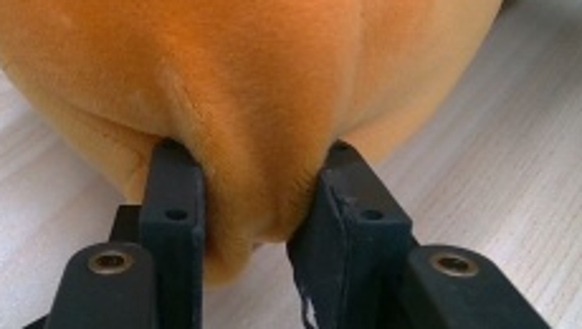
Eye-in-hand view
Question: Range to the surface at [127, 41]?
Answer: around 9.1 centimetres

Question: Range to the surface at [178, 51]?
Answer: around 8.0 centimetres

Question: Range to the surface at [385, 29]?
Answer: around 9.8 centimetres

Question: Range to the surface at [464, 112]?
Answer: around 18.1 centimetres

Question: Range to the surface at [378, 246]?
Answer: around 7.7 centimetres

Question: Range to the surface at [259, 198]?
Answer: around 9.2 centimetres

